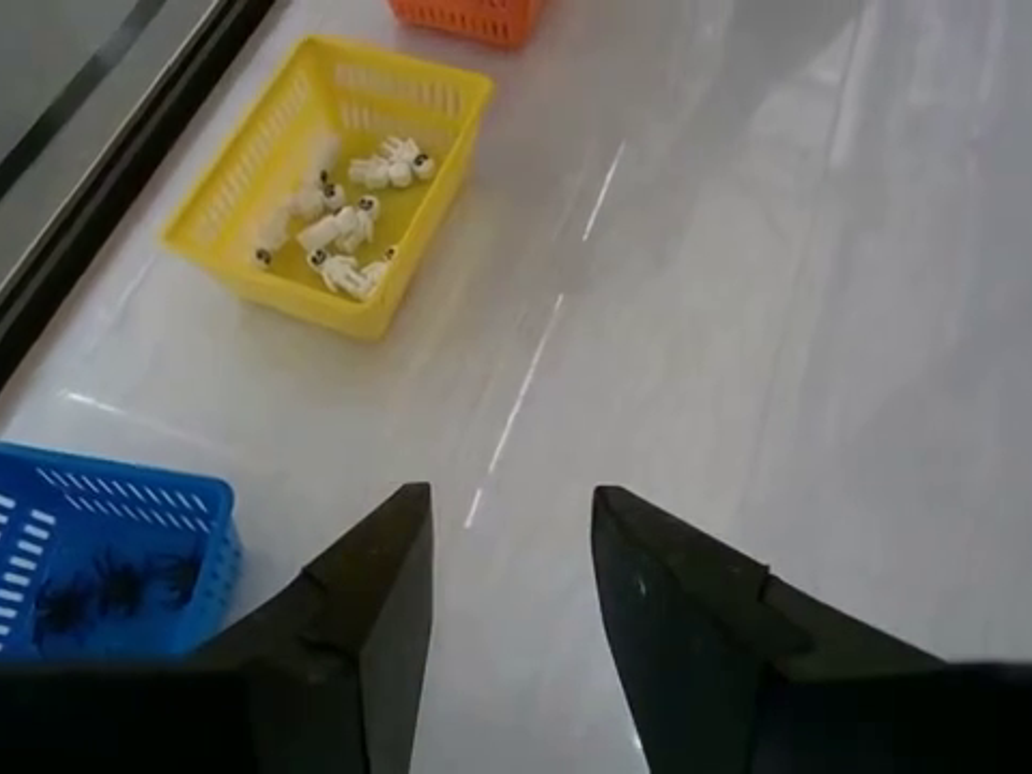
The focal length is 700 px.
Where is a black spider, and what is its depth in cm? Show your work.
Pixel: (123, 581)
Endpoints: (119, 563), (125, 616)
Apparent span = √((125 − 119)² + (616 − 563)²) = 53 px
Physical span ≈ 2.4 cm
Depth = focal length × physical span / apparent span = 700 × 2.4 / 53 = 31.7 cm
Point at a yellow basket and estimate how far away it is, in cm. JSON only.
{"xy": [362, 93], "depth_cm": 38.9}
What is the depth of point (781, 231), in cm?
36.9
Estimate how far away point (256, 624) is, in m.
0.06
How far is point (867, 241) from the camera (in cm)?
36.3
